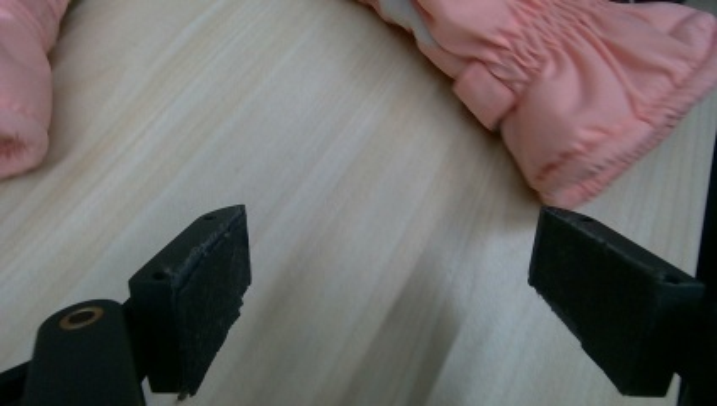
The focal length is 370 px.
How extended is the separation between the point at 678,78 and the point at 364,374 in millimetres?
134

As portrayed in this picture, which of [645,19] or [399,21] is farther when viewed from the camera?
[399,21]

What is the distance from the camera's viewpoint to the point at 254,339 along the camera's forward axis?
0.376 ft

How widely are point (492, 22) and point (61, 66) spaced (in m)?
0.17

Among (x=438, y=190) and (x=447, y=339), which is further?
(x=438, y=190)

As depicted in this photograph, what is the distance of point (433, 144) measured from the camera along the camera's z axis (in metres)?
0.15

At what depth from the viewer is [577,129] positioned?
4.66 inches

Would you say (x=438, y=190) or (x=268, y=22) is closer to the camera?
(x=438, y=190)

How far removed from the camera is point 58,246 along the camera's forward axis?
0.12 metres

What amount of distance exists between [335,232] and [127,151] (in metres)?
0.08

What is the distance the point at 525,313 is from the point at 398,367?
4.8cm

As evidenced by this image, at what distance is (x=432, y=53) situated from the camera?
0.15 metres

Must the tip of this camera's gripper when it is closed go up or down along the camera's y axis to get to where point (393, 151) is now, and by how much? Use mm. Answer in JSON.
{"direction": "up", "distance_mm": 28}

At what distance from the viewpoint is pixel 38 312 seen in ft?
0.36

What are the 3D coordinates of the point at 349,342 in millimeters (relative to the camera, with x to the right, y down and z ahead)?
(-3, 44, 117)

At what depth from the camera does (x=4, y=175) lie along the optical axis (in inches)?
4.70

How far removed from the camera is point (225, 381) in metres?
0.11

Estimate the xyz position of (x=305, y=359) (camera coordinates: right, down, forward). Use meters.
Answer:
(-0.017, 0.049, 0.114)

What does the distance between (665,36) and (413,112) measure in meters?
0.09

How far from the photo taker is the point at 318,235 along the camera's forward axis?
129mm

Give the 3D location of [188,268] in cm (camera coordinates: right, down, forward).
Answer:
(-3.1, 1.2, 6.6)

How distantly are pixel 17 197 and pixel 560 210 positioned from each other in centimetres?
16.8

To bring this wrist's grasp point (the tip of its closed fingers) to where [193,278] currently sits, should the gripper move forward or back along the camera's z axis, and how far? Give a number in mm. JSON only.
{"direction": "back", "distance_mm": 47}

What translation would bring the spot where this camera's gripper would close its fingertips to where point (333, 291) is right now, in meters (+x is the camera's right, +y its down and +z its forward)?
(-0.018, 0.022, 0.009)

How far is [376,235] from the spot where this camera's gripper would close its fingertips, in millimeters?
19
